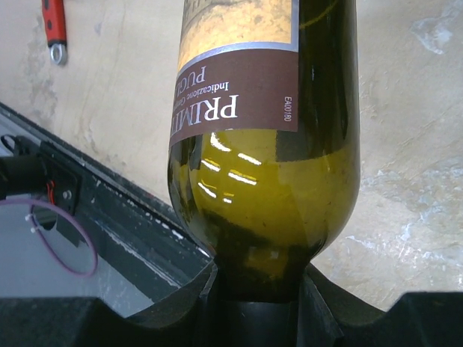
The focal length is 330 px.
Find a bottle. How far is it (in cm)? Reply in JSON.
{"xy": [263, 164], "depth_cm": 9.5}
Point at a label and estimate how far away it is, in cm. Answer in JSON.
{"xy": [237, 78], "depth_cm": 9.8}
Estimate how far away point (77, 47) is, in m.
0.469
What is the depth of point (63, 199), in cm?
51.5
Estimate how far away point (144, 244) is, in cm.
43.5
